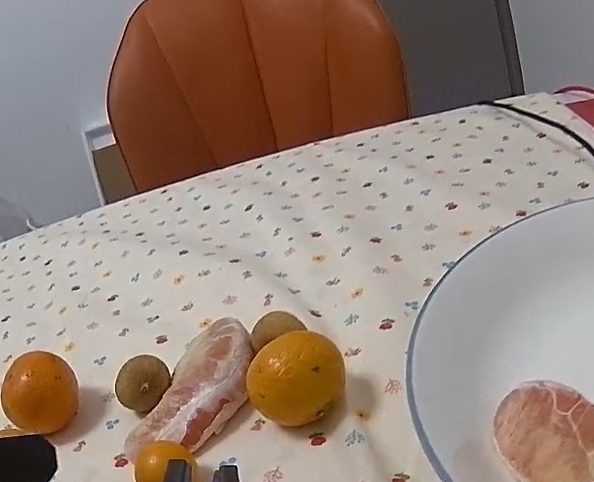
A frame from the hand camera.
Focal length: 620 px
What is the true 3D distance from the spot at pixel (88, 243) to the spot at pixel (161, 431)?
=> 26.8 cm
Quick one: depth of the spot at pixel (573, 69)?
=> 146.7 cm
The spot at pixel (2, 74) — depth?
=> 178.5 cm
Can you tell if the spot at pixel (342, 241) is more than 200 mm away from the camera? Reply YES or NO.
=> YES
